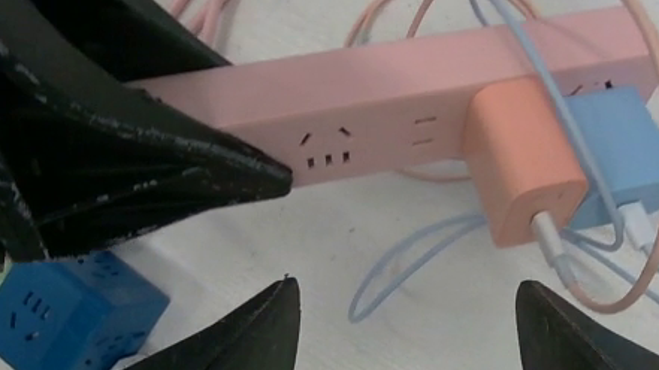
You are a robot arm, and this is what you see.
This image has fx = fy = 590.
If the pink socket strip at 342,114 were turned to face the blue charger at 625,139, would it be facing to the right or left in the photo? right
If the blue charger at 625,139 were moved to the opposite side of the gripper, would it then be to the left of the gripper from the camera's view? yes
